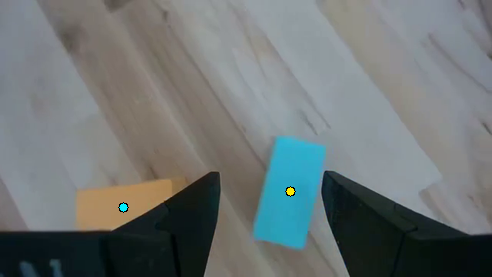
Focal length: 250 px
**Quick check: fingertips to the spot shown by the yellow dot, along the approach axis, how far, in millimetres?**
27 mm

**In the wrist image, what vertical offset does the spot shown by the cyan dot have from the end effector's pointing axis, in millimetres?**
down 32 mm

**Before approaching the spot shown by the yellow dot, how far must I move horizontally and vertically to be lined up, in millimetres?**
right 13 mm, down 21 mm

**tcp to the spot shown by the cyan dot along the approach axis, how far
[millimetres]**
27 mm

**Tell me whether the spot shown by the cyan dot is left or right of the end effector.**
left

